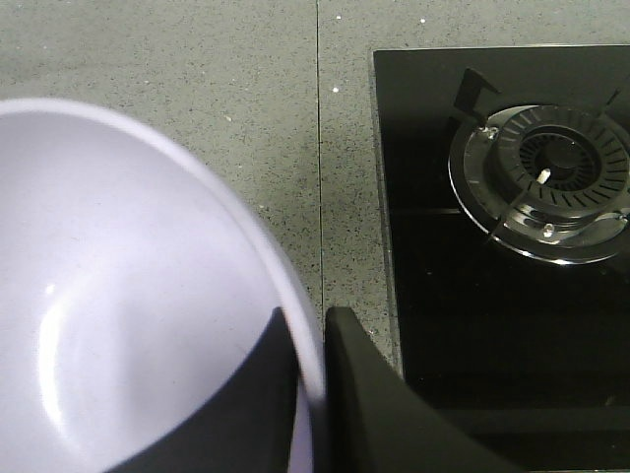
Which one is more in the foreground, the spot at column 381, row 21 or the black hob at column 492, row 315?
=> the black hob at column 492, row 315
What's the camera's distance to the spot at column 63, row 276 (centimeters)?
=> about 15.2 cm
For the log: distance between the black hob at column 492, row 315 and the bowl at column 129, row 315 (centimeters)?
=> about 31.2 cm
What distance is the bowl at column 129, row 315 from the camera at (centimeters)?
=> about 14.8 cm
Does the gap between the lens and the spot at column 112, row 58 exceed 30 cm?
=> yes
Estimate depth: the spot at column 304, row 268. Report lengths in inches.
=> about 16.2 in
